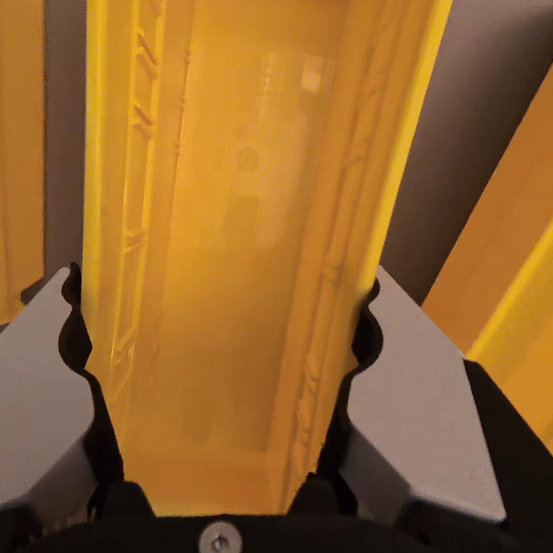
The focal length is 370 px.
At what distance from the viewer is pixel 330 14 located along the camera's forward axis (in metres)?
0.184

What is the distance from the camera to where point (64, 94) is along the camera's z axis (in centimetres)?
25.5

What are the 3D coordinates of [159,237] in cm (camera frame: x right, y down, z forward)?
(-6.1, -2.0, 18.0)

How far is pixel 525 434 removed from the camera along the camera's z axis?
76 mm

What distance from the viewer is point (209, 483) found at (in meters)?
0.209

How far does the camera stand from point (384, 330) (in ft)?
0.323

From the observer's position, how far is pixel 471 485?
0.065m

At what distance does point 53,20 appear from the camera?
24.0 centimetres

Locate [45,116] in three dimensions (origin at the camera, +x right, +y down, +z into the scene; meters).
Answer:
(-0.176, -0.121, 0.260)

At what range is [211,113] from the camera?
18.9 cm

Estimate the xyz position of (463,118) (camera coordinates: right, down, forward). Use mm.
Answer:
(110, -97, 249)

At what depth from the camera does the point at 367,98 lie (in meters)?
0.142
